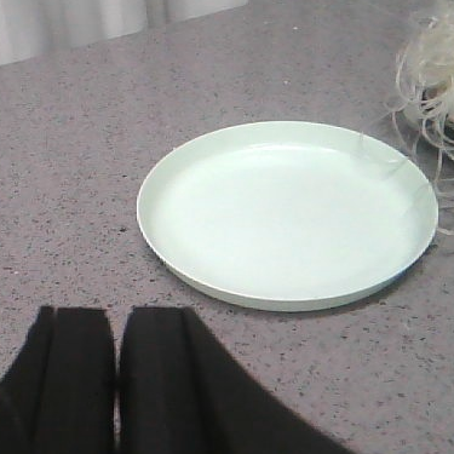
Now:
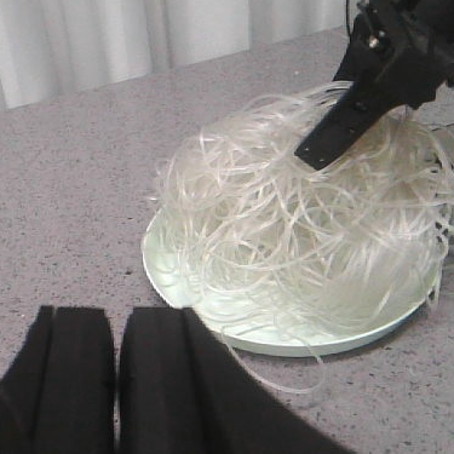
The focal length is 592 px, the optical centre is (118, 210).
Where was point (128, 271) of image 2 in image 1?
[123, 229]
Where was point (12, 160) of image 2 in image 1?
[4, 117]
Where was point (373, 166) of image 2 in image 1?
moved
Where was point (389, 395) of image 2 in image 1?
[382, 348]
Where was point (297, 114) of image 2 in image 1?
moved
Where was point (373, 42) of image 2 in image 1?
moved
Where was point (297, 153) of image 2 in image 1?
moved
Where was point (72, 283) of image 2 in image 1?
[65, 241]
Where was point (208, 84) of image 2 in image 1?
[205, 40]
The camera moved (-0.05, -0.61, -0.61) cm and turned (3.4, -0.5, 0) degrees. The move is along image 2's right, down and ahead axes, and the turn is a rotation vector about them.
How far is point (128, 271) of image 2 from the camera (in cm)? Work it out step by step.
In image 1: (123, 229)
Lens distortion: small
Without the rotation = (123, 229) rotated by (-3.4, 0.5, 0) degrees = (128, 264)
Parallax in y = 264 - 271 = -7 px, too small to triangulate
Depth: about 42.4 cm
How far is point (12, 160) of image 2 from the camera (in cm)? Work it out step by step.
In image 1: (4, 117)
Lens distortion: small
Without the rotation = (4, 117) rotated by (-3.4, 0.5, 0) degrees = (10, 153)
Parallax in y = 153 - 160 = -7 px, too small to triangulate
Depth: about 59.2 cm
